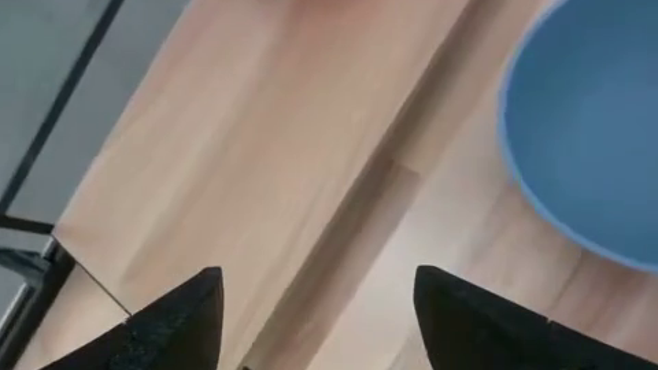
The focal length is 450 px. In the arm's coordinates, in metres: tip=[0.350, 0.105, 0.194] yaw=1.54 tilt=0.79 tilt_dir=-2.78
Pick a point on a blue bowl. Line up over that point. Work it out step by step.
Blue bowl: at (607, 95)
Spot straight below the gripper: (406, 344)
Error right in the image: about 0.127 m
Error up in the image: about 0.128 m
Image right, in the arm's axes = (cos(yaw), sin(yaw)) = (cos(1.54), sin(1.54)) = (0.031, 1.000)
Image up, in the arm's axes = (-sin(yaw), cos(yaw)) = (-1.000, 0.031)
Move = error right * image right + error up * image up = 0.127 * (0.031, 1.000) + 0.128 * (-1.000, 0.031) = (-0.124, 0.131) m
Target = tip + move = (0.350, 0.105) + (-0.124, 0.131) = (0.226, 0.236) m
Distance to move = sqrt((-0.124)^2 + 0.131^2) = 0.180 m
Lined up before moving (within 0.02 m)? 0.180 >= 0.02, so no
